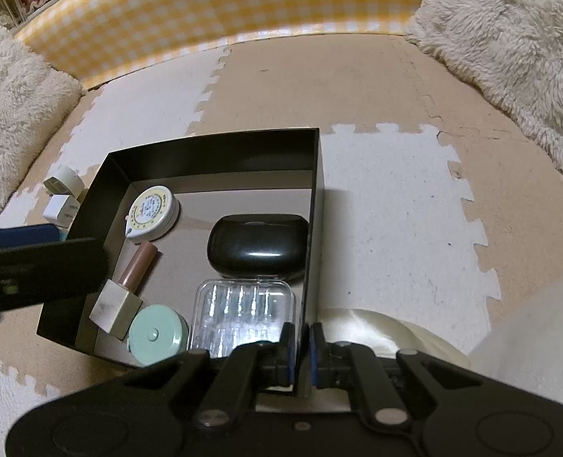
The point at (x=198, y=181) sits 0.280 m from the camera.
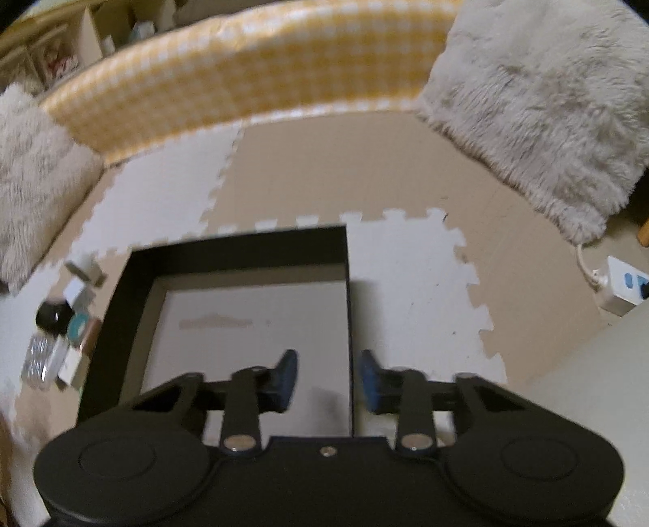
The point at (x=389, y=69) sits 0.414 m from the camera.
